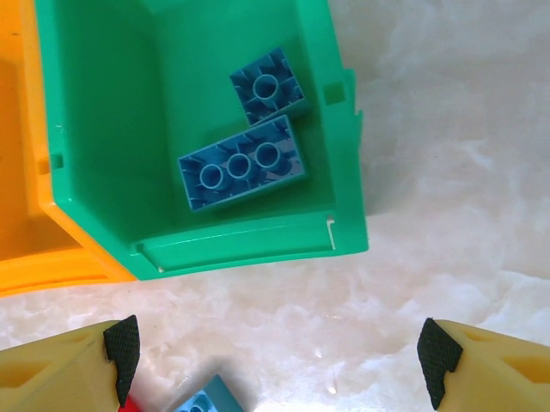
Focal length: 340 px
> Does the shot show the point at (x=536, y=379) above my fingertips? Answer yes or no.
no
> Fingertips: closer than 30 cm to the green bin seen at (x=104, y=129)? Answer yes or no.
yes
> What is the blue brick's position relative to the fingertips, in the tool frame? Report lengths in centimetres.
left: 4.0 cm, down: 10.1 cm, forward: 5.1 cm
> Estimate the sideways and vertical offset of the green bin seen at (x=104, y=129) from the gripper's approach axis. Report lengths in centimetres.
left: 8.1 cm, up: 3.8 cm
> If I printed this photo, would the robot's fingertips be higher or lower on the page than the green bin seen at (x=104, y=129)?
lower
